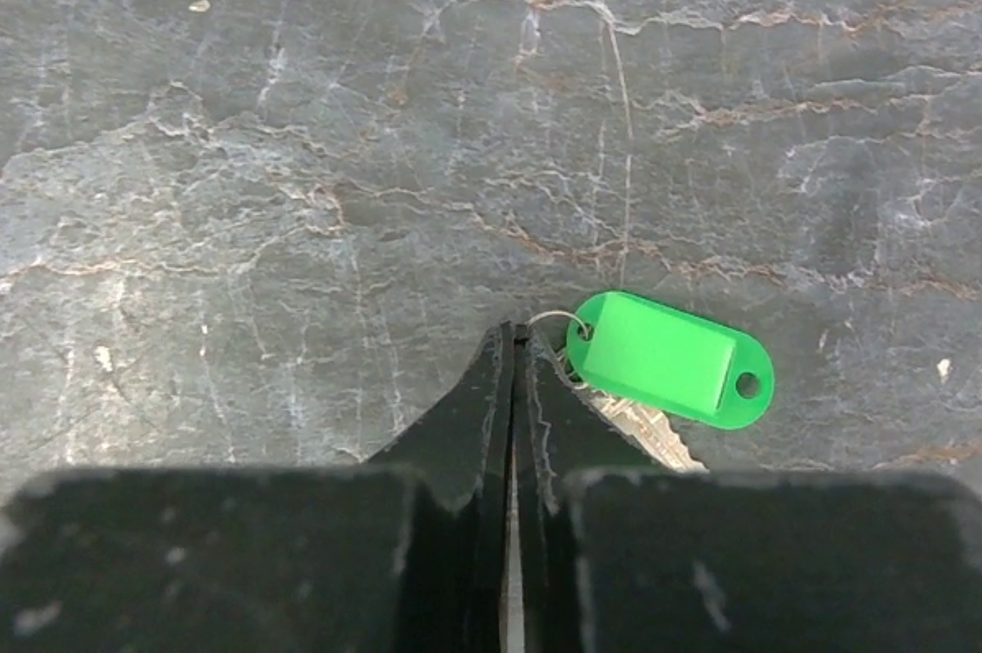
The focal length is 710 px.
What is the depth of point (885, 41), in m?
0.169
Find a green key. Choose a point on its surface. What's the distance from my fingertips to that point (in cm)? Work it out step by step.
Where the fingertips would meet: at (514, 341), depth ≈ 15.0 cm
Green key: at (657, 356), depth ≈ 15.2 cm
Forward = object depth - fingertip depth = 15.2 - 15.0 = 0.2 cm
Right of the fingertips ≈ 3.1 cm
Down from the fingertips ≈ 0.4 cm
Straight-line distance = √(forward² + right² + down²) = √(0.2² + 3.1² + 0.4²) = 3.1 cm
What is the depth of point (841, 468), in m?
0.169
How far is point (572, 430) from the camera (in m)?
0.091
